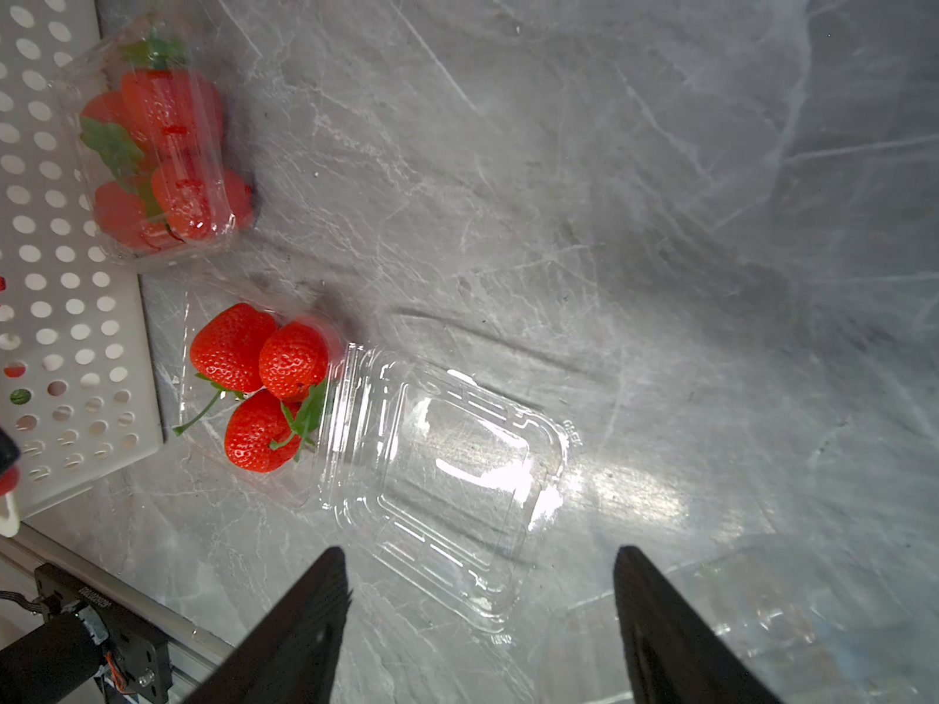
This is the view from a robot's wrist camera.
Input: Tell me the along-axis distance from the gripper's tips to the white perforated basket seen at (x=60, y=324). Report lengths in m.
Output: ~0.158 m.
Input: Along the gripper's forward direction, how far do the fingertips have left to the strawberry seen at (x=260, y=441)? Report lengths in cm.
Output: ~10.2 cm.
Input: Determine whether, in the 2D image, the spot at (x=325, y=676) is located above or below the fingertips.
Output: Below.
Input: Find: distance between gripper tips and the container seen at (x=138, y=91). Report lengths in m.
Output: ~0.247 m.
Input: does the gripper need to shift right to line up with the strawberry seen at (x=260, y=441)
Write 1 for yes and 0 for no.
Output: 0
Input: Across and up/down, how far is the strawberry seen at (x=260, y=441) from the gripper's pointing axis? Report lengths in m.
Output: 0.119 m to the left, 0.049 m down.
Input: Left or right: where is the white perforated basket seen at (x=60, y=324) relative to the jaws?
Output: Left.
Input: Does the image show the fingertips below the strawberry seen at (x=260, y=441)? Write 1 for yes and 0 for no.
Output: 1.
